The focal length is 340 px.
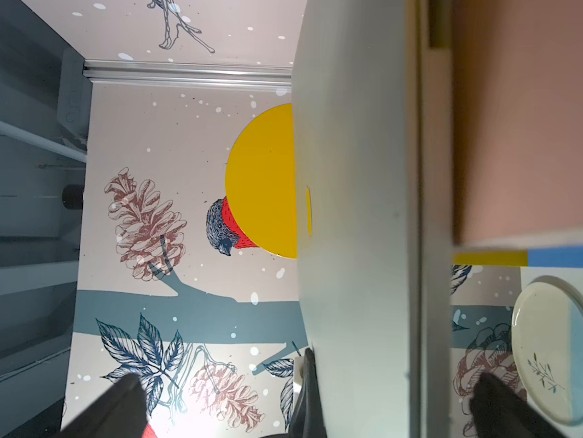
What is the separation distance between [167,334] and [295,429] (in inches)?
23.39

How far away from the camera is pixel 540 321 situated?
604 mm

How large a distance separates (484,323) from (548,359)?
160 millimetres

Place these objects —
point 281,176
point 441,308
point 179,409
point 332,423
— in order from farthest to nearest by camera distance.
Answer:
1. point 179,409
2. point 281,176
3. point 332,423
4. point 441,308

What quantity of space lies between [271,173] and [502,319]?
61.7 cm

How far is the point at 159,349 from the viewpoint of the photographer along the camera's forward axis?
773mm

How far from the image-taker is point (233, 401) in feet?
2.49

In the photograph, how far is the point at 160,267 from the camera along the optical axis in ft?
2.57

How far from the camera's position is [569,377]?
1.768ft

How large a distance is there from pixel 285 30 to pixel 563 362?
71.1 cm

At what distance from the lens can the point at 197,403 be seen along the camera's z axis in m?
0.76

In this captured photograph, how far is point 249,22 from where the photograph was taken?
615 millimetres

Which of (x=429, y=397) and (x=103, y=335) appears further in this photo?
(x=103, y=335)

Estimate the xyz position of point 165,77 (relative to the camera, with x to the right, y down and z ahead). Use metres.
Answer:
(-0.282, -0.298, 0.770)

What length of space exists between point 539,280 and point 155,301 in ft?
2.51

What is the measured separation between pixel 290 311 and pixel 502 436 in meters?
0.71

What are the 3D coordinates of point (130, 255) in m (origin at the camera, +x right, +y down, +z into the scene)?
(-0.354, 0.073, 0.785)

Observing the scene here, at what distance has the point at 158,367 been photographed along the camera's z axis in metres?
0.77

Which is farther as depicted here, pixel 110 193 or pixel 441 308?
pixel 110 193

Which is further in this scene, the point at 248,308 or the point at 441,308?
the point at 248,308

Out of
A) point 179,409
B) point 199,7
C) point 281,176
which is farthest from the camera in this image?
point 179,409

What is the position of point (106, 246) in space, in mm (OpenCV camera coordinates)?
(-409, 54, 787)

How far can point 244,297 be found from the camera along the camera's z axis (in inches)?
30.44
